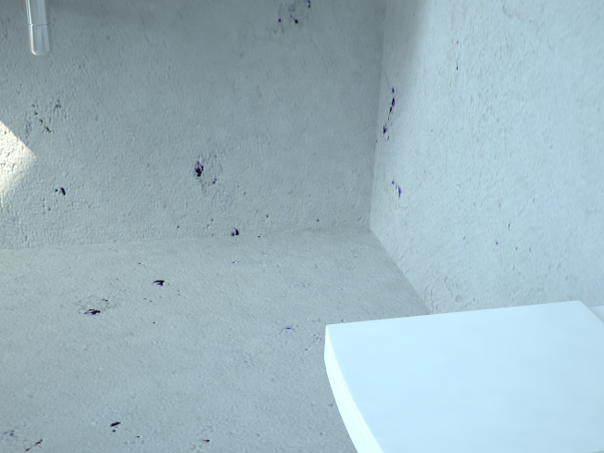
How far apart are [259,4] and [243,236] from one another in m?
0.59

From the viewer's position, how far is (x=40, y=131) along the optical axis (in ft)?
6.41

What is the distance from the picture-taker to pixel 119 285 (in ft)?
6.23

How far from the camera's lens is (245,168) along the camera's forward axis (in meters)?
2.10

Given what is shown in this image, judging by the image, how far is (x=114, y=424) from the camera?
1.44m

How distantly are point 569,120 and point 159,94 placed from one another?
1067 mm

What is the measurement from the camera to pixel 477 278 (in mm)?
1576

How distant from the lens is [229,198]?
2.12 metres

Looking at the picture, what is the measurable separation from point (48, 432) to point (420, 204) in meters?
0.92

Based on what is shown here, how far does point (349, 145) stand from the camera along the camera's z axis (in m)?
2.14

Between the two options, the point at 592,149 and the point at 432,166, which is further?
the point at 432,166

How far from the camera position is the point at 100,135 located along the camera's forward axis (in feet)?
6.53

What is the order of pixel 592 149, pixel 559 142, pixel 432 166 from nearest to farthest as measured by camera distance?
pixel 592 149
pixel 559 142
pixel 432 166

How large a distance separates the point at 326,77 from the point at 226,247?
0.49 m

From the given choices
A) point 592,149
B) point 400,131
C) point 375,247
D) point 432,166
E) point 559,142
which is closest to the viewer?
point 592,149

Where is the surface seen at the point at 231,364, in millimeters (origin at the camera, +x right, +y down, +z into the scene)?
(-138, 271, 1617)

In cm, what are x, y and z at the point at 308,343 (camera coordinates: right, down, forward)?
(1, 24, 169)

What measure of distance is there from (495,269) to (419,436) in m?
0.76

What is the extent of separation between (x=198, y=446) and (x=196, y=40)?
98 centimetres

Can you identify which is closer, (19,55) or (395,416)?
(395,416)

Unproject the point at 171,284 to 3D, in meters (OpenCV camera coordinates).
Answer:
(-0.30, 0.13, 1.91)

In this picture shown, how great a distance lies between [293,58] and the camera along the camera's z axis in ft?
6.61

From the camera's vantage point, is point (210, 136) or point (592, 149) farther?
point (210, 136)
